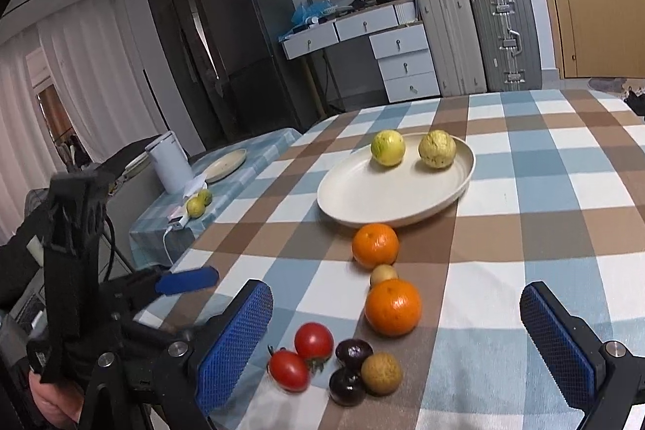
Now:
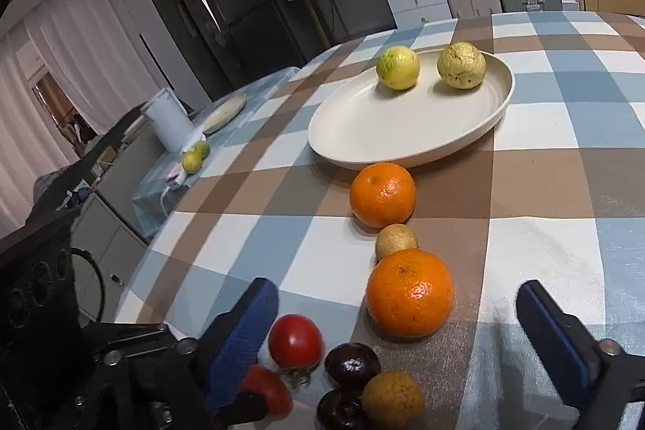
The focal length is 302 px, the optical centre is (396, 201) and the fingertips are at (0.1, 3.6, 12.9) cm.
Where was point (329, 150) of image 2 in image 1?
[335, 212]
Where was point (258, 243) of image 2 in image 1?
[276, 278]
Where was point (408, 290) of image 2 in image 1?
[393, 300]
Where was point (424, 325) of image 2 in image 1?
[402, 323]
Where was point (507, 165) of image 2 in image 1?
[465, 227]
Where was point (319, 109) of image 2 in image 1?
[325, 178]
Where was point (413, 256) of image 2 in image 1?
[396, 282]
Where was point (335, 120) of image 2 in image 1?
[339, 189]
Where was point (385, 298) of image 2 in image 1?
[377, 306]
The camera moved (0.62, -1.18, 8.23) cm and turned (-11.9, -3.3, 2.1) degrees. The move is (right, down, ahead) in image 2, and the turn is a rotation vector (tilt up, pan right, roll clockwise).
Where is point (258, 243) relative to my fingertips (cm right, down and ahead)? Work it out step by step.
Match in image 1: (276, 278)
Lens distortion: small
Without the rotation = (276, 278) rotated by (11.9, 3.3, -2.1) degrees = (301, 217)
Shift in x = 301 - 258 = 43 px
Pixels from centre = 301 - 396 = -95 px
Depth = (focal length · move right - pixels from centre · move ahead) / shift = (302 · 0.62 - (-95) · 8.23) / 43 = (187.24 - (-781.85)) / 43 = 969.09 / 43 = 22.5 cm
Right of the camera ≈ -11.1 cm
Down from the camera ≈ 3.4 cm
Offset = (right, down, depth) - fingertips = (-11.1, 3.4, 22.5) - (0.1, 3.6, 12.9) = (-11.2, -0.2, 9.6) cm
Is that point where the fingertips would close? no
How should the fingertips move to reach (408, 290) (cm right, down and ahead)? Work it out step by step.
Match in image 1: (393, 300)
Lens distortion: small
Without the rotation = (393, 300) rotated by (11.9, 3.3, -2.1) degrees = (413, 234)
Shift in y = 234 - 290 = -56 px
Pixels from centre = 234 - 201 = 33 px
Depth = (focal length · move down - pixels from centre · move ahead) / shift = (302 · (-1.18) - 33 · 8.23) / (-56) = (-356.36 - 271.59) / (-56) = -627.95 / (-56) = 11.2 cm
Right of the camera = (x - centre x) · depth / focal length = (408 - 396) · 11.2 / 302 = 0.4 cm
Down from the camera = (y - centre y) · depth / focal length = (290 - 201) · 11.2 / 302 = 3.3 cm
Offset = (right, down, depth) - fingertips = (0.4, 3.3, 11.2) - (0.1, 3.6, 12.9) = (0.3, -0.3, -1.7) cm
Is that point where the fingertips would close? yes
